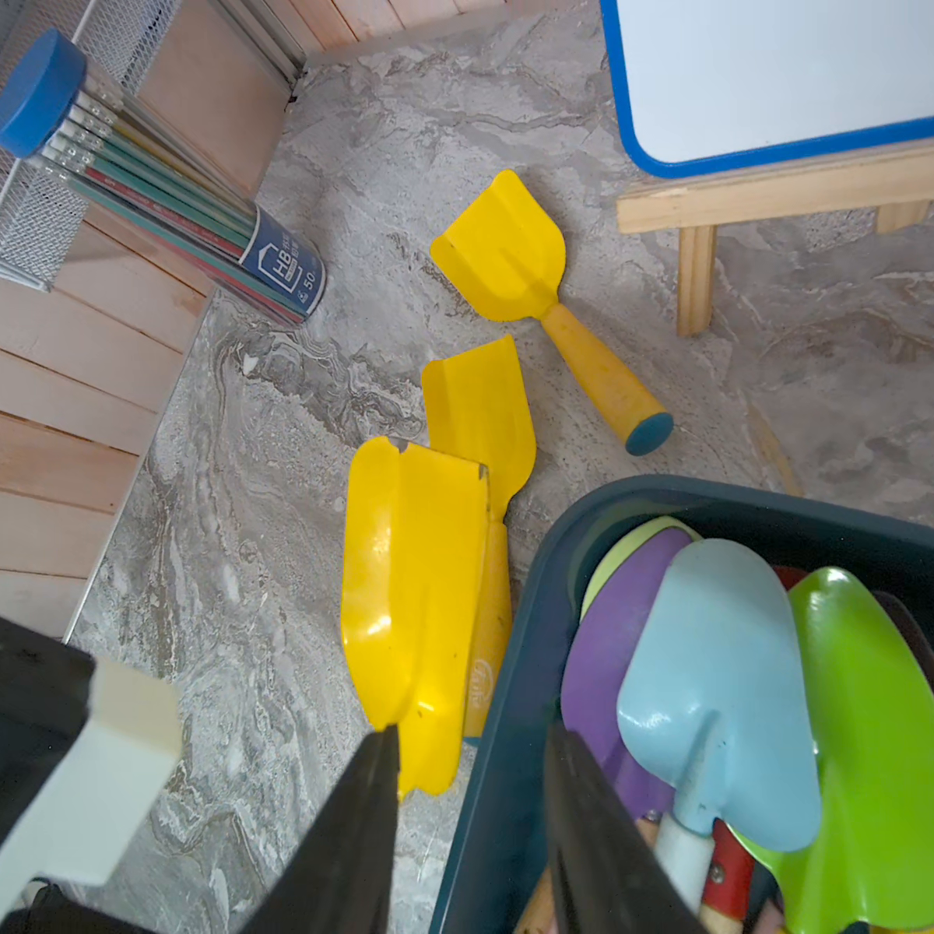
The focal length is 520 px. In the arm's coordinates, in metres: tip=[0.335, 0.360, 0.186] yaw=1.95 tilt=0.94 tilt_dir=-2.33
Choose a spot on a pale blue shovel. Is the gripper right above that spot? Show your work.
Pale blue shovel: at (711, 711)
Where the gripper would land: (643, 715)
Gap right in the picture ≈ 0.023 m
Gap up in the picture ≈ 0.002 m
Picture right, in the arm's axes = (cos(yaw), sin(yaw)) = (cos(1.95), sin(1.95)) = (-0.370, 0.929)
Picture up, in the arm's axes = (-sin(yaw), cos(yaw)) = (-0.929, -0.370)
Move = gap right * picture right + gap up * picture up = 0.023 * (-0.370, 0.929) + 0.002 * (-0.929, -0.370) = (-0.010, 0.021) m
New position = tip + move = (0.335, 0.360) + (-0.010, 0.021) = (0.325, 0.381) m
Distance to move = sqrt((-0.010)^2 + 0.021^2) = 0.023 m
Lined up (within 0.02 m)? 0.023 >= 0.02, so no
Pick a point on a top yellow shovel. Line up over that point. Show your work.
Top yellow shovel: at (503, 254)
Where the gripper would land: (643, 715)
Gap right in the picture ≈ -0.072 m
Gap up in the picture ≈ 0.252 m
Picture right, in the arm's axes = (cos(yaw), sin(yaw)) = (cos(1.95), sin(1.95)) = (-0.370, 0.929)
Picture up, in the arm's axes = (-sin(yaw), cos(yaw)) = (-0.929, -0.370)
Move = gap right * picture right + gap up * picture up = -0.072 * (-0.370, 0.929) + 0.252 * (-0.929, -0.370) = (-0.207, -0.160) m
New position = tip + move = (0.335, 0.360) + (-0.207, -0.160) = (0.128, 0.200) m
Distance to move = sqrt((-0.207)^2 + (-0.160)^2) = 0.262 m
Already lined up (within 0.02 m)? 0.262 >= 0.02, so no
